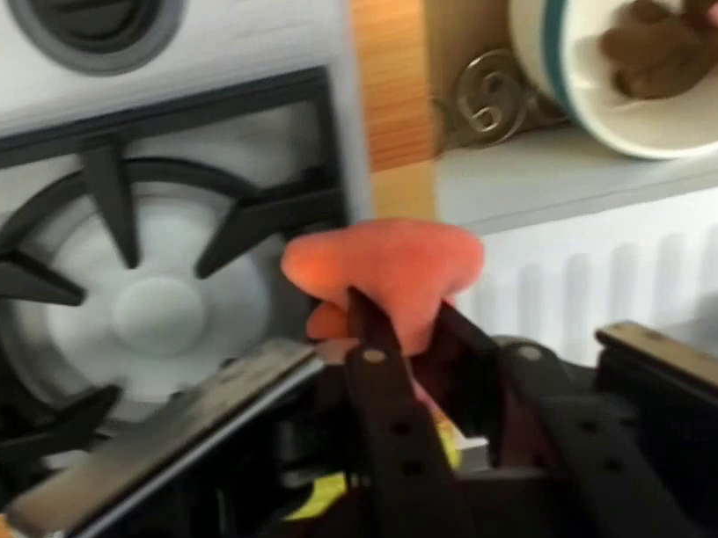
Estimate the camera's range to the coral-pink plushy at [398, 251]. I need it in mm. Around 156 mm.
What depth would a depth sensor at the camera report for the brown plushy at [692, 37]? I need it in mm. Around 287 mm.
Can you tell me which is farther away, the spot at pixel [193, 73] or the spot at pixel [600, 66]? The spot at pixel [600, 66].
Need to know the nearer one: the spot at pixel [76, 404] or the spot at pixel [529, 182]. The spot at pixel [76, 404].
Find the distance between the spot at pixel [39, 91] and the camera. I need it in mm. Around 179 mm.
